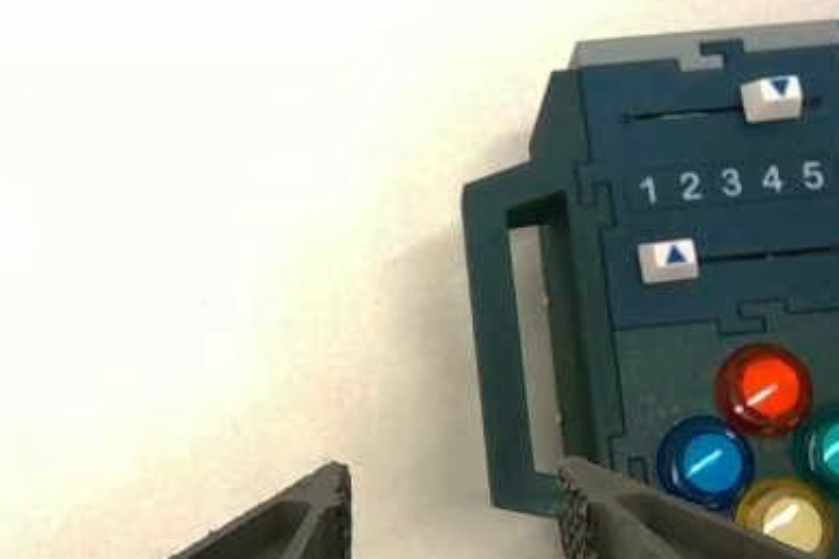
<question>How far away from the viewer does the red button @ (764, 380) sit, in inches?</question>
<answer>About 12.5 in</answer>
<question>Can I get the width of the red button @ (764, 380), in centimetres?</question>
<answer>About 3.1 cm</answer>
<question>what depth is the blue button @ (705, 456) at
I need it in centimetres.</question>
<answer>About 31.3 cm</answer>
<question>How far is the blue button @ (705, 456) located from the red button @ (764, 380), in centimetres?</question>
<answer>About 3.3 cm</answer>
